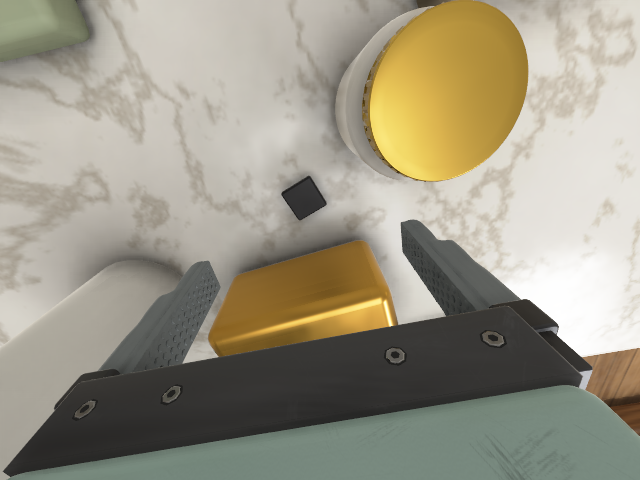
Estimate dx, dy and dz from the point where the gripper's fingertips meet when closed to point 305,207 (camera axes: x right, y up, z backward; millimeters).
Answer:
(-7, 42, -108)

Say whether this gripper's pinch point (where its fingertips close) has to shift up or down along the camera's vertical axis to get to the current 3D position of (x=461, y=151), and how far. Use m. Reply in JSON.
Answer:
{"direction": "up", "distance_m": 0.058}

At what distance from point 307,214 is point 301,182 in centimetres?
3.3

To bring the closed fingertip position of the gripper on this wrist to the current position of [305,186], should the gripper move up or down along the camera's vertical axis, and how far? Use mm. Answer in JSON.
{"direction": "up", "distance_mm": 61}

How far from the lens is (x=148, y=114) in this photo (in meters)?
0.23

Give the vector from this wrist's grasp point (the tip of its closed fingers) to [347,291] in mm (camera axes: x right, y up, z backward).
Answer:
(30, -32, -56)

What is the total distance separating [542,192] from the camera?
27.2cm

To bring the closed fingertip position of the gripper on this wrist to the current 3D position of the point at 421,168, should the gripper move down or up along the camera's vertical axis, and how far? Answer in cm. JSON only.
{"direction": "up", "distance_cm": 5.0}

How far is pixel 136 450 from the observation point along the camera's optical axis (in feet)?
0.16

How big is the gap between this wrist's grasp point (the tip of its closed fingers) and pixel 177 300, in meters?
0.07

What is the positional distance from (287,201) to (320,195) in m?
0.03

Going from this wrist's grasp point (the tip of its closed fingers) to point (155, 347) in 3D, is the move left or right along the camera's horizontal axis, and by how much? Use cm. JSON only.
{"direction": "left", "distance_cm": 5.3}

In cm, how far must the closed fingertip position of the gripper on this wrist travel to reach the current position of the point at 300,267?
11.2

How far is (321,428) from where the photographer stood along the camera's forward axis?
4.6 cm

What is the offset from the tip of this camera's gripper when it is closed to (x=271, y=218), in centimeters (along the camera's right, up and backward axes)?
(-4.3, 3.2, -12.1)

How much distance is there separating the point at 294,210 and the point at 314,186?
1.24 inches

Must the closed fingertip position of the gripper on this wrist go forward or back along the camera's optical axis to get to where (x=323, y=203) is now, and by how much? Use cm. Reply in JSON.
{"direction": "forward", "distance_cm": 10.7}

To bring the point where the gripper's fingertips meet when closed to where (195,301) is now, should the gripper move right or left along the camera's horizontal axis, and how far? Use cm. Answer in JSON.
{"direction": "left", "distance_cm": 5.3}

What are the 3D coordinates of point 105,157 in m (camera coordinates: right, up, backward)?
(-0.198, 0.076, -0.240)

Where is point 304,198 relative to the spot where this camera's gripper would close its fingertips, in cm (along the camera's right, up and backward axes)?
(-0.7, 5.0, -10.4)
